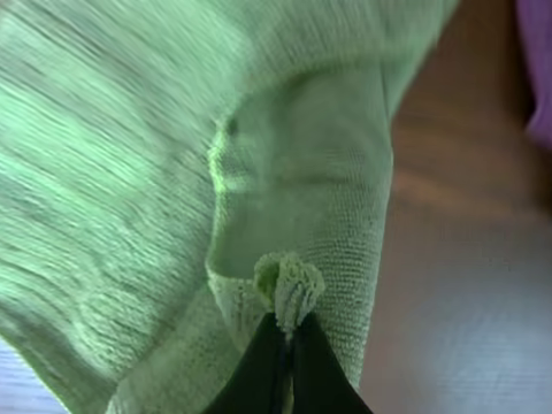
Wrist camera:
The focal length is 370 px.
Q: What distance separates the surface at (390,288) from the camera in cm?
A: ~22.6 cm.
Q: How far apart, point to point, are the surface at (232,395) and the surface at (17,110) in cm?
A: ~16.3 cm.
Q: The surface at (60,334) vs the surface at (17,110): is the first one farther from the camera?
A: Yes.
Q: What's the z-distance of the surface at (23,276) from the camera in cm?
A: ~18.0 cm.
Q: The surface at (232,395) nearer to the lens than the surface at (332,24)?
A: Yes.
